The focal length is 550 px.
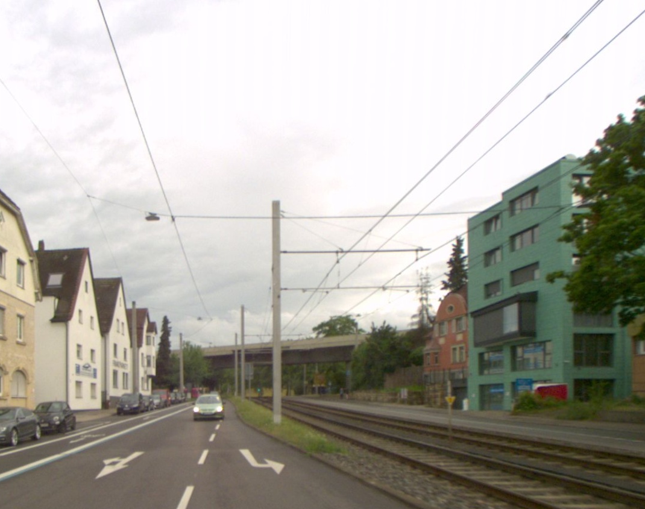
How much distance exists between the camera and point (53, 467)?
1137cm

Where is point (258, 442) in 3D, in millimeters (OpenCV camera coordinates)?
(-1957, 5832, 16788)

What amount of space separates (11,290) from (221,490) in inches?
1008

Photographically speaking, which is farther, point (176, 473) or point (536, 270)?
point (536, 270)

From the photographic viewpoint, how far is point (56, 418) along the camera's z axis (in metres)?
21.8

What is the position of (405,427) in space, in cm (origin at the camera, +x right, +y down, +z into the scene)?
(329, 684, 2229)

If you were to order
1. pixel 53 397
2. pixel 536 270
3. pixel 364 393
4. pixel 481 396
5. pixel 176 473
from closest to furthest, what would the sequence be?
1. pixel 176 473
2. pixel 53 397
3. pixel 536 270
4. pixel 481 396
5. pixel 364 393

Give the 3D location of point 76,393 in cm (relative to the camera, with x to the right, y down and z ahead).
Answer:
(-1874, 1001, 3839)

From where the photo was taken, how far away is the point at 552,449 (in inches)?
612

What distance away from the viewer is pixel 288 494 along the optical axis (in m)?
8.22

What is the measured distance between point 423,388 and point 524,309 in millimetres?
19032

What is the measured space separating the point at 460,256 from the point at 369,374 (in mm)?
19717

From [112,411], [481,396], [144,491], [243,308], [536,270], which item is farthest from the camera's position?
[243,308]

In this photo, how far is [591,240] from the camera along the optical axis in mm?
26414

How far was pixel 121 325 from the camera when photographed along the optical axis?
56243 millimetres

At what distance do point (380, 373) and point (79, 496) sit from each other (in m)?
66.2

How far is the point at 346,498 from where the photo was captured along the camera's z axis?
8035 mm

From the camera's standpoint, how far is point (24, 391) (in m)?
29.3

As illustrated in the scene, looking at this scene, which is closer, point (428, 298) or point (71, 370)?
point (71, 370)

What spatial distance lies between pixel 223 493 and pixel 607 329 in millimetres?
42667

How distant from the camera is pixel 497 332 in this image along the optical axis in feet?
165

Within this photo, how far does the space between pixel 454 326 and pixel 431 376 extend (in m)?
6.49
